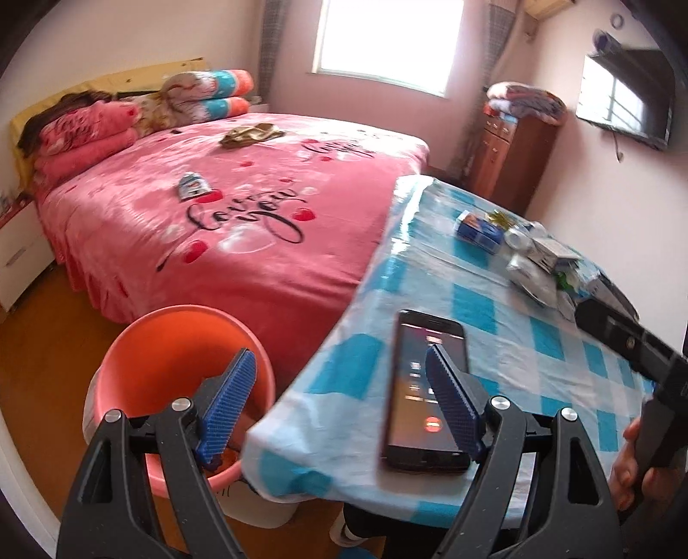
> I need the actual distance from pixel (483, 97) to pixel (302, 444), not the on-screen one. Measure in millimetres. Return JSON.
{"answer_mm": 2912}
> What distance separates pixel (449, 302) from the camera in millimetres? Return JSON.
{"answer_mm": 252}
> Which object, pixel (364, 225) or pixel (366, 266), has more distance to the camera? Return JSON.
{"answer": "pixel (364, 225)"}
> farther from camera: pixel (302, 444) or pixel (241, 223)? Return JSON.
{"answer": "pixel (241, 223)"}
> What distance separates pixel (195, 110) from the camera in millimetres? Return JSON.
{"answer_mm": 1346}
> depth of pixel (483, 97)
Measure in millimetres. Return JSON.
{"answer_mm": 1822}
